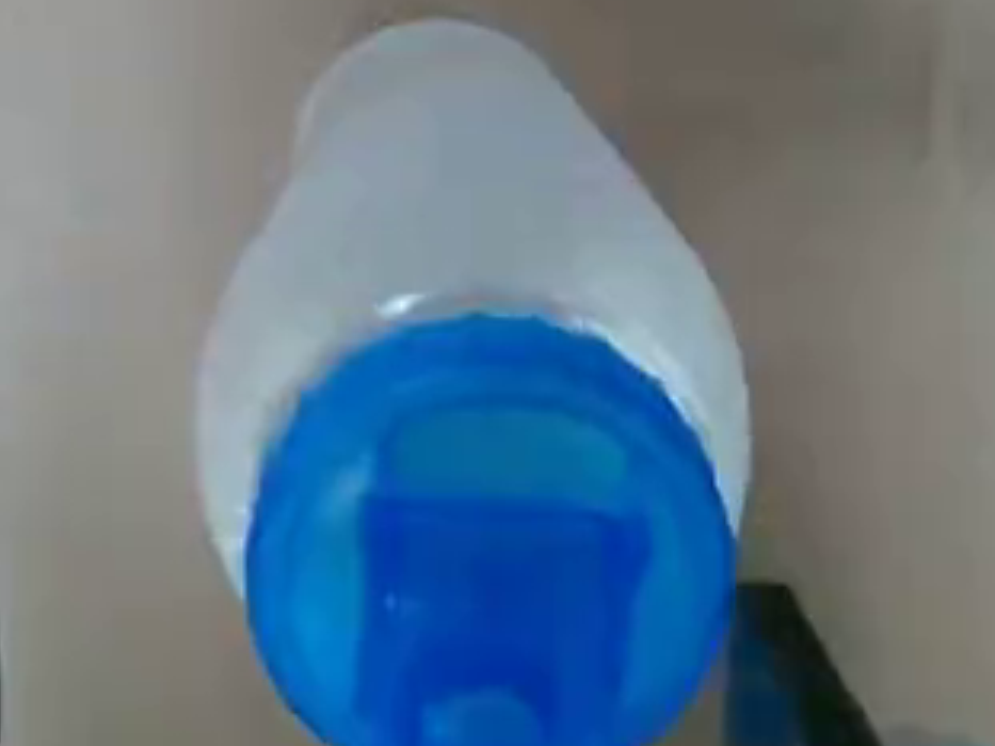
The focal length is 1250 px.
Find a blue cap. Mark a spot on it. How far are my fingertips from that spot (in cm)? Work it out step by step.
Where the fingertips would meet: at (368, 600), depth ≈ 15.6 cm
Blue cap: at (487, 561), depth ≈ 12.5 cm
Ahead = object depth − fingertip depth = 12.5 − 15.6 = -3.1 cm
Right of the fingertips ≈ 1.4 cm
Down from the fingertips ≈ -1.4 cm
Straight-line distance = √(ahead² + right² + down²) = √((-3.1)² + 1.4² + (-1.4)²) = 3.7 cm
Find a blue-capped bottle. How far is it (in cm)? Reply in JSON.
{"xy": [475, 401], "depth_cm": 13.1}
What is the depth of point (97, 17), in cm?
37.4
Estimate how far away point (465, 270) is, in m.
0.16
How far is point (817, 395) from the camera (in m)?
0.41
